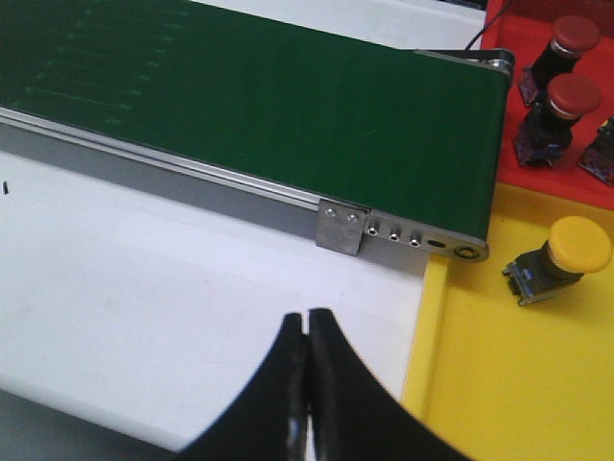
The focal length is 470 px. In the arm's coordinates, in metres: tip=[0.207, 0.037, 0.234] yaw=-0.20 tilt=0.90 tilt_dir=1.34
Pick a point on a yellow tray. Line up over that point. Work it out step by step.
Yellow tray: at (510, 381)
Where the gripper would land: (303, 446)
Offset right in the image ~ 0.142 m
Offset up in the image ~ 0.038 m
Image right, in the arm's axes = (cos(yaw), sin(yaw)) = (cos(-0.20), sin(-0.20)) = (0.980, -0.199)
Image up, in the arm's axes = (-sin(yaw), cos(yaw)) = (0.199, 0.980)
Move = offset right * image right + offset up * image up = 0.142 * (0.980, -0.199) + 0.038 * (0.199, 0.980) = (0.147, 0.009) m
New position = tip + move = (0.207, 0.037) + (0.147, 0.009) = (0.354, 0.046) m
Distance to move = sqrt(0.147**2 + 0.009**2) = 0.147 m
Lined up before the move (within 0.02 m)? 0.147 >= 0.02, so no
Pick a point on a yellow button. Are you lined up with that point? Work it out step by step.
Yellow button: at (580, 245)
Where the gripper would land: (303, 446)
Offset right in the image ~ 0.170 m
Offset up in the image ~ 0.102 m
Image right, in the arm's axes = (cos(yaw), sin(yaw)) = (cos(-0.20), sin(-0.20)) = (0.980, -0.199)
Image up, in the arm's axes = (-sin(yaw), cos(yaw)) = (0.199, 0.980)
Move = offset right * image right + offset up * image up = 0.170 * (0.980, -0.199) + 0.102 * (0.199, 0.980) = (0.187, 0.066) m
New position = tip + move = (0.207, 0.037) + (0.187, 0.066) = (0.394, 0.103) m
Distance to move = sqrt(0.187**2 + 0.066**2) = 0.198 m
Lined up (within 0.02 m)? 0.198 >= 0.02, so no
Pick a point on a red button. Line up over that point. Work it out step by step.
Red button: at (577, 34)
Where the gripper would land: (303, 446)
Offset right in the image ~ 0.221 m
Offset up in the image ~ 0.289 m
Image right, in the arm's axes = (cos(yaw), sin(yaw)) = (cos(-0.20), sin(-0.20)) = (0.980, -0.199)
Image up, in the arm's axes = (-sin(yaw), cos(yaw)) = (0.199, 0.980)
Move = offset right * image right + offset up * image up = 0.221 * (0.980, -0.199) + 0.289 * (0.199, 0.980) = (0.274, 0.239) m
New position = tip + move = (0.207, 0.037) + (0.274, 0.239) = (0.481, 0.276) m
Distance to move = sqrt(0.274**2 + 0.239**2) = 0.364 m
Lined up before the move (within 0.02 m)? 0.364 >= 0.02, so no
